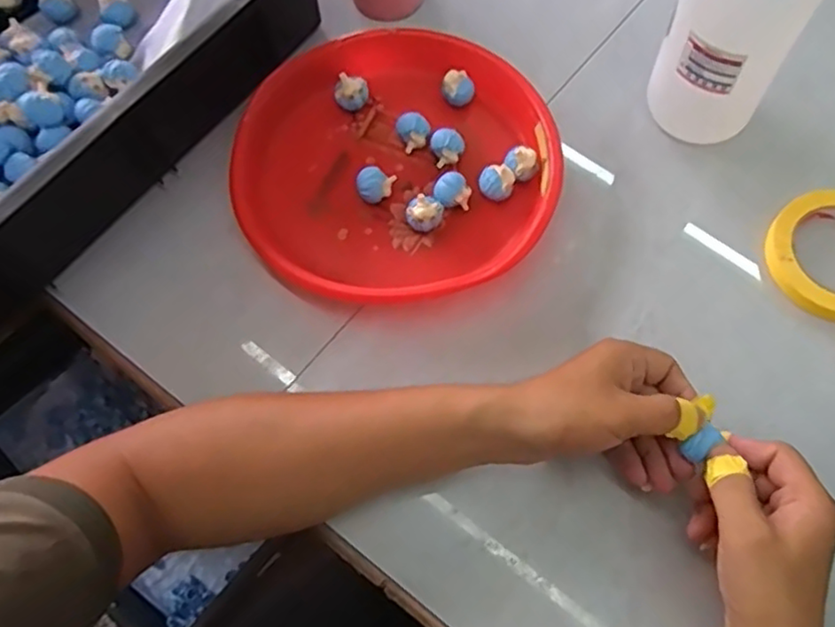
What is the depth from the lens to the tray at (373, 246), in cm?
52.6
